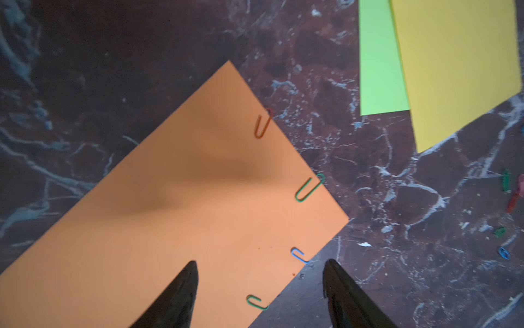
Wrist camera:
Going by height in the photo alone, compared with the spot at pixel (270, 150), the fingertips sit lower.
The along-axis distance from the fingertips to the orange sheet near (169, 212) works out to 3.4 cm.
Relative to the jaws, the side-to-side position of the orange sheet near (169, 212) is 6.2 cm left.
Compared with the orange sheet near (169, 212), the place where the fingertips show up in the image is lower.
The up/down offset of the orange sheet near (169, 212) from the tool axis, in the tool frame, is 0.4 cm up.
